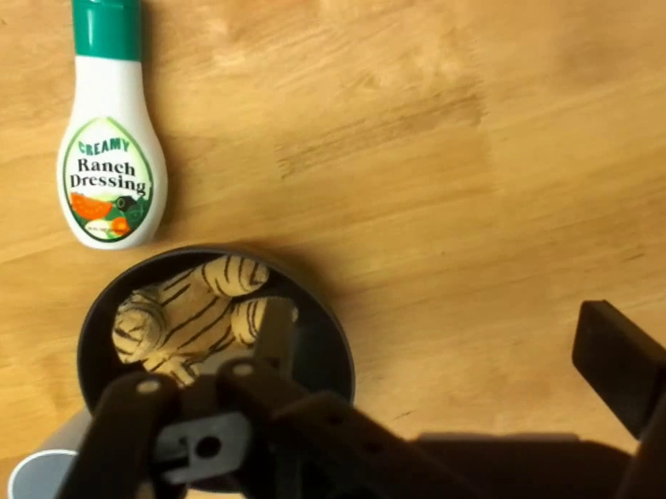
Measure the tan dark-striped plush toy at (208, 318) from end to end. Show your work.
True size: about 9.6 cm
Edges: (118, 354), (264, 297)
Apparent size = sqrt((264 - 118)^2 + (354 - 297)^2) = 157 px
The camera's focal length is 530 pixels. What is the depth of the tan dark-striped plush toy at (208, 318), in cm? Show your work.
Depth = focal length * true size / apparent size = 530 * 9.6 / 157 = 32.4 cm
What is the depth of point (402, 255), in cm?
36.5
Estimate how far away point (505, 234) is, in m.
0.356
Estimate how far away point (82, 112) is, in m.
0.302
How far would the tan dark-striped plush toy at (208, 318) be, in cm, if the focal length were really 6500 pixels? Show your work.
Depth = focal length * true size / apparent size = 6500 * 9.6 / 157 = 397.5 cm
